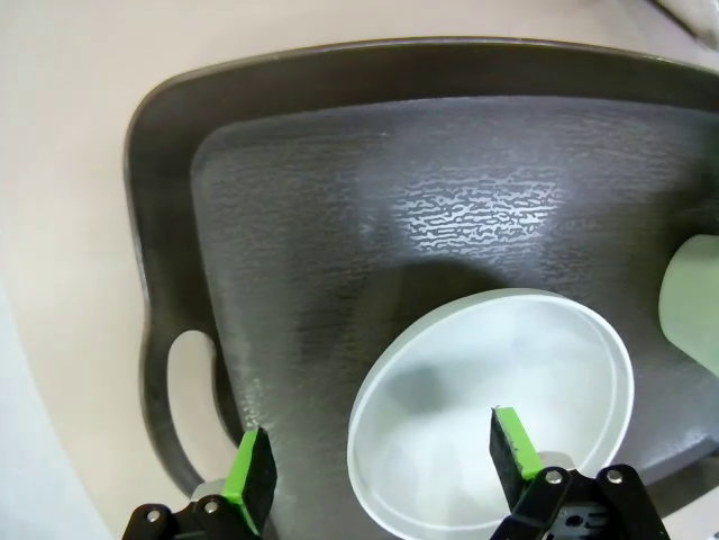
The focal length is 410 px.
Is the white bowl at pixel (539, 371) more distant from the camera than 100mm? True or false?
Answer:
true
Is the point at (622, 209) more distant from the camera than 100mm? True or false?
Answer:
true
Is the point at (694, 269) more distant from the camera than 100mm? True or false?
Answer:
true
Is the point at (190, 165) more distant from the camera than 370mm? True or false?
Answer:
false
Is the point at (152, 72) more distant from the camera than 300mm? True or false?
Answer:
false
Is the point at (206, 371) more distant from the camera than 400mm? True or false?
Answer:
false
